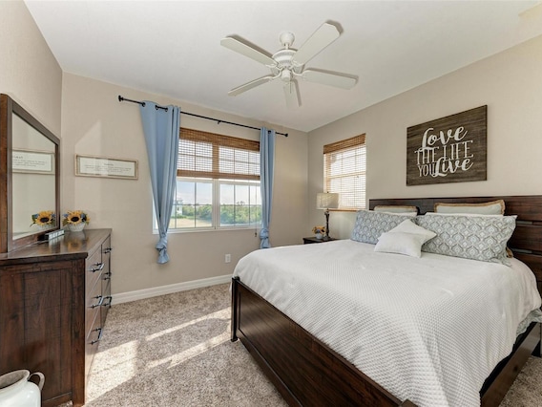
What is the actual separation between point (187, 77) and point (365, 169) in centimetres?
261

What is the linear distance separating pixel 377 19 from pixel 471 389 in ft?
7.52

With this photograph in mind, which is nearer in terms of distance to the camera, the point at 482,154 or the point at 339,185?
the point at 482,154

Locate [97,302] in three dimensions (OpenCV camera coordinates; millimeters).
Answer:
(-1359, 777, 1918)

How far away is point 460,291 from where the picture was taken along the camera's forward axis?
1.21 m

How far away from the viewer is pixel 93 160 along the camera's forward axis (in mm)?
2812

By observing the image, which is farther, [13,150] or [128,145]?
[128,145]

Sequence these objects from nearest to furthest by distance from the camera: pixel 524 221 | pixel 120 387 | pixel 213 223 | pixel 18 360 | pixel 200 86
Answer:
pixel 18 360, pixel 120 387, pixel 524 221, pixel 200 86, pixel 213 223

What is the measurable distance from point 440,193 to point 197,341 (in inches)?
114

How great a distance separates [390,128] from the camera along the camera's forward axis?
3.14m

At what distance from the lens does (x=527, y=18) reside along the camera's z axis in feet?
5.90

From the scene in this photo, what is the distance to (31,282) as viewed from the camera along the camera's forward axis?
1.35 m

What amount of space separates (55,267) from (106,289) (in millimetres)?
1297

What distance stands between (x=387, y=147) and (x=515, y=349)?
236 centimetres

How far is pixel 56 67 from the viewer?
247cm

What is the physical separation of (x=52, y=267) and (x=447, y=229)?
2853 mm

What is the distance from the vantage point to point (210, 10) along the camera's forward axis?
1781mm

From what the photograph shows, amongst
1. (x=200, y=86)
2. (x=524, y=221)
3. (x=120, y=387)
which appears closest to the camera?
(x=120, y=387)

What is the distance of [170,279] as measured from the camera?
328 centimetres

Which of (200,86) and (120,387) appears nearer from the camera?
(120,387)

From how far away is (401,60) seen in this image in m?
2.35

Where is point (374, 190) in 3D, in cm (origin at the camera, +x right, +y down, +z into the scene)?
(145, -18, 335)

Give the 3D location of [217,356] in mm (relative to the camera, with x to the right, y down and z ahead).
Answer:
(-427, 1221, 1931)
